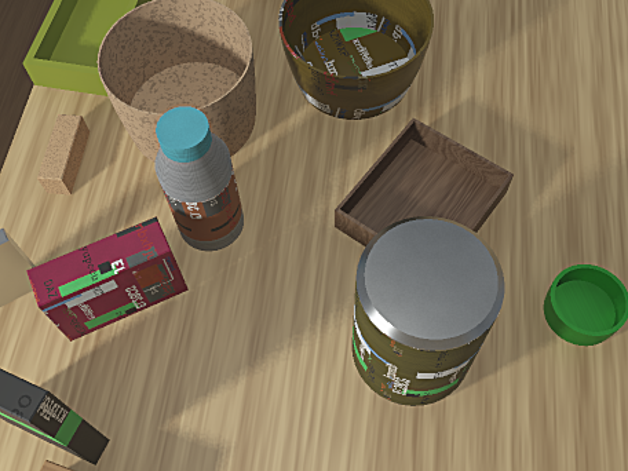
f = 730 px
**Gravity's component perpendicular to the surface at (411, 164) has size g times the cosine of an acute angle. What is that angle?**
roughly 0°

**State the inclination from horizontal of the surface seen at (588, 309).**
roughly 0°

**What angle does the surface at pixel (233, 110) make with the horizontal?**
roughly 88°

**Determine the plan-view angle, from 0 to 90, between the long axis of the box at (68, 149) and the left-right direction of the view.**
roughly 84°

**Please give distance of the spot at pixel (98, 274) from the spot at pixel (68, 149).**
roughly 13.2 cm

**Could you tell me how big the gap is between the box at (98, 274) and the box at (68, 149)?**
roughly 8.1 cm

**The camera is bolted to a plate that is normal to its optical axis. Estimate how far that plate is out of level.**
roughly 28°

